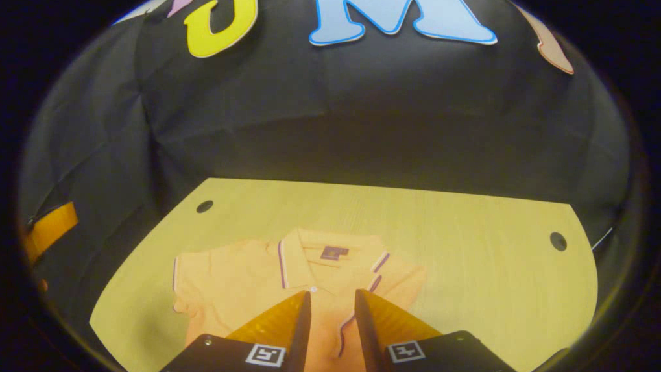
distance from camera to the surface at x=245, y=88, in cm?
45.3 centimeters from the camera.

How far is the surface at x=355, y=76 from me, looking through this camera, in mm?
Around 370 millimeters.

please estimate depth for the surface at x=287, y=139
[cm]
Looks like 50.8 centimeters.

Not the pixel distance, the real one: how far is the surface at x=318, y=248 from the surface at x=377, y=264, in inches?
~4.2 inches

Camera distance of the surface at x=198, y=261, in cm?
32.2 centimeters, roughly.

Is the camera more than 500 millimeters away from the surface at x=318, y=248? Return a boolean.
False

